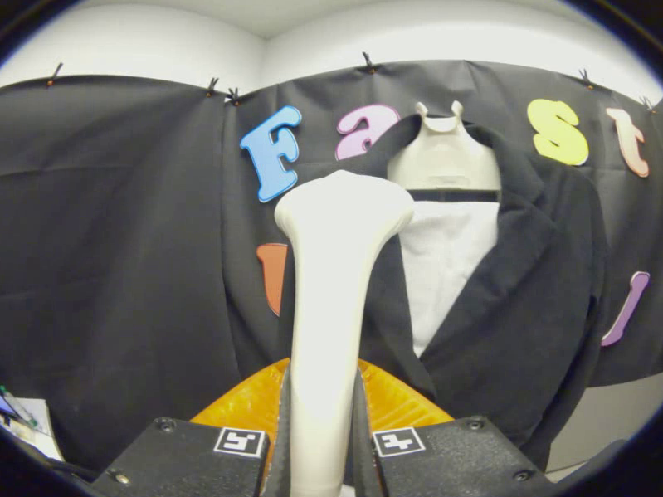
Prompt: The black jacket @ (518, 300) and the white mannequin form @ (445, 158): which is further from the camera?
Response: The white mannequin form sits farther back.

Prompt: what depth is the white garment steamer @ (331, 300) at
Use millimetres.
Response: About 123 millimetres from the camera.

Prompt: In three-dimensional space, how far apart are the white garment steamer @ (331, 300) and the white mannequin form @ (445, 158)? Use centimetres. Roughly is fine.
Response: Just about 25 centimetres.

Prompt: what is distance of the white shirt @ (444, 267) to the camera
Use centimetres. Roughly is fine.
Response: Depth: 26 centimetres.

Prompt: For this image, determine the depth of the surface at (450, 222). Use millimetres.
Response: The camera is 254 millimetres from the surface at (450, 222).

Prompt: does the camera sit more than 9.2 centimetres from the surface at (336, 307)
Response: yes

